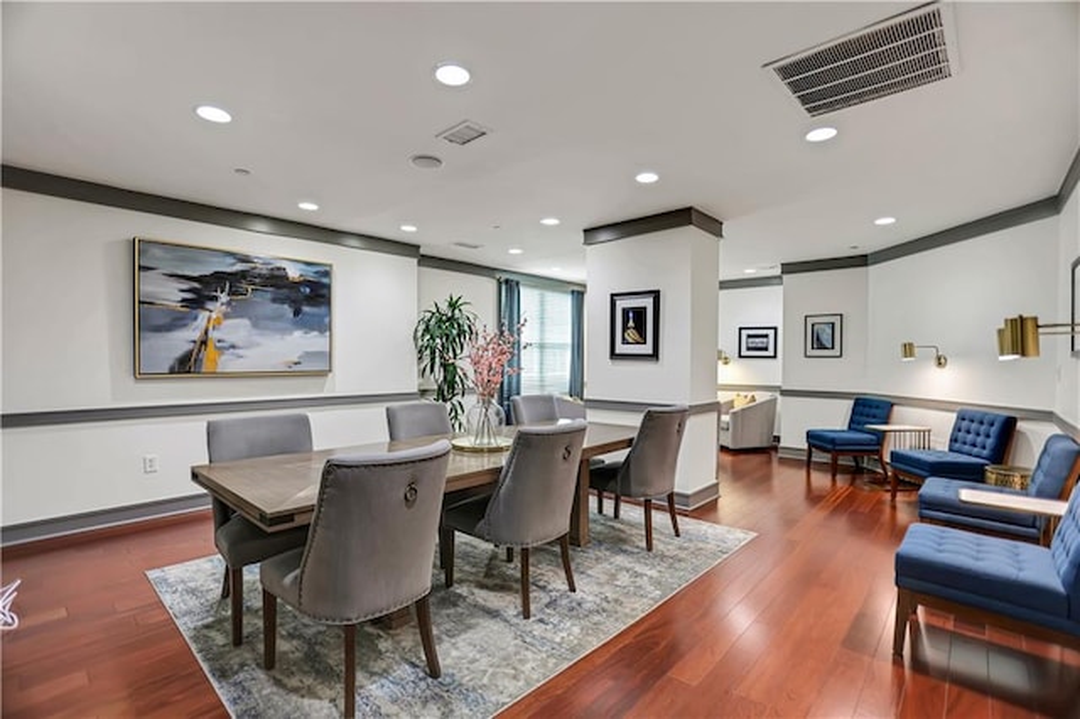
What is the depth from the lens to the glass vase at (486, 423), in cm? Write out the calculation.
Edges: (487, 396), (486, 449)
True size across the view ≈ 32.5 cm
Apparent size = √((487 − 486)² + (449 − 396)²) = 53 px
Focal length ≈ 520 px
Distance from the camera = focal length × true size / apparent size = 520 × 32.5 / 53 = 318.9 cm
